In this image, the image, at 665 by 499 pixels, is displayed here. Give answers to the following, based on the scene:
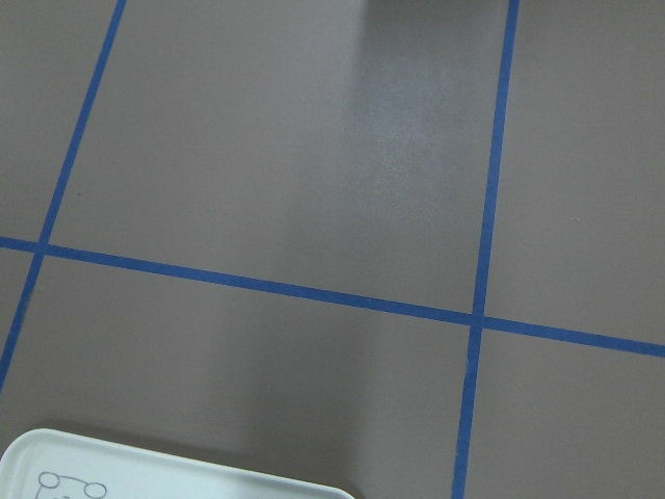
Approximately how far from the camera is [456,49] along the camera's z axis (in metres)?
0.476

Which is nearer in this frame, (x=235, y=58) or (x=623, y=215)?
(x=623, y=215)

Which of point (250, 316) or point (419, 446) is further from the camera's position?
point (250, 316)

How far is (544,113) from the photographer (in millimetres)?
456

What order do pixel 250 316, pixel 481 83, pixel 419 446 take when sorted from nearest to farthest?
1. pixel 419 446
2. pixel 250 316
3. pixel 481 83

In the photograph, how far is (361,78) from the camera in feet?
1.558

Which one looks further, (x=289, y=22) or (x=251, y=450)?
(x=289, y=22)

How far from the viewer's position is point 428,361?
0.411 m

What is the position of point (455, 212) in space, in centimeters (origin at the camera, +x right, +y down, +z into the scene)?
(11.2, -3.2, 43.9)

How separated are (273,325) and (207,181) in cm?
15.3

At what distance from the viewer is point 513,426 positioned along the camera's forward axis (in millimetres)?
395

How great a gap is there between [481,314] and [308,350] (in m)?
0.154

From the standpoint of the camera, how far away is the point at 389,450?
396 millimetres

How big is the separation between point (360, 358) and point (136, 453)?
204mm

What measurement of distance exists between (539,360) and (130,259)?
37.5cm

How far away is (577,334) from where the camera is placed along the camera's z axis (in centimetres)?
40.9

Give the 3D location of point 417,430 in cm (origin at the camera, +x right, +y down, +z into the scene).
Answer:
(7.0, 15.2, 39.9)

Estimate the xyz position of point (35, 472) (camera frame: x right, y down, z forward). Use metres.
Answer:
(-0.250, 0.189, 0.402)

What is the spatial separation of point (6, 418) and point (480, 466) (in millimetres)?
407

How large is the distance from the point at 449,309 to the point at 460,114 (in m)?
0.187

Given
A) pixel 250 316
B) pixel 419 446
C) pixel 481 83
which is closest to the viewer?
pixel 419 446

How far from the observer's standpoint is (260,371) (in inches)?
16.36

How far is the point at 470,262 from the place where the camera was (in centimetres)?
42.8
